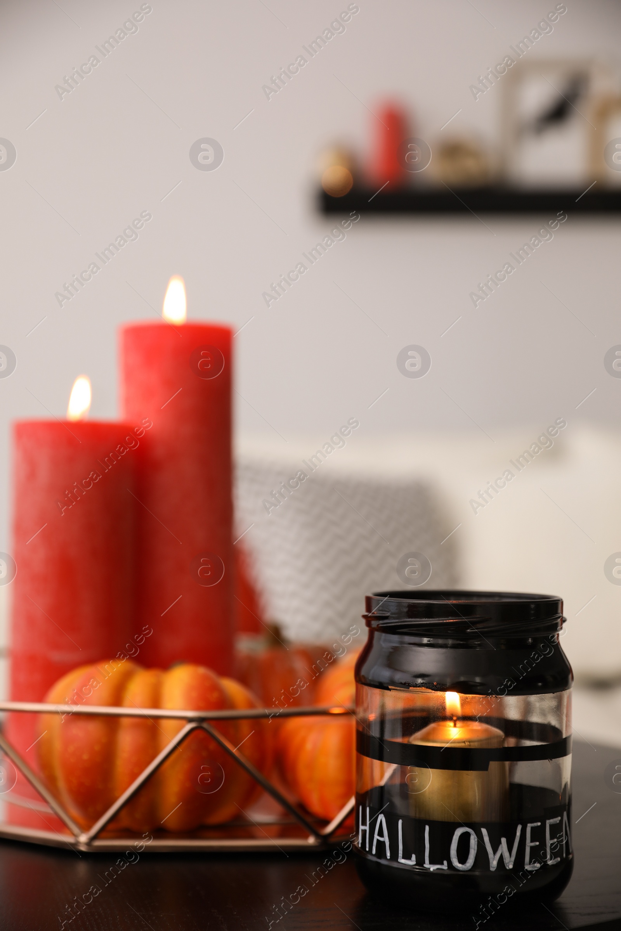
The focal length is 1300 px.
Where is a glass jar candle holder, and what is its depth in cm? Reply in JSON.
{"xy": [464, 750], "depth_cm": 51.0}
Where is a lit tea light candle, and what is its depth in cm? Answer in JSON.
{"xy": [459, 782], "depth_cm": 50.9}
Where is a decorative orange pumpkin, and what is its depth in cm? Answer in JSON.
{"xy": [136, 742], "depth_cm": 58.7}
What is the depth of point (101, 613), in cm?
63.2
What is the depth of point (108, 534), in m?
0.63
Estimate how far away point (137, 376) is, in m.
0.67
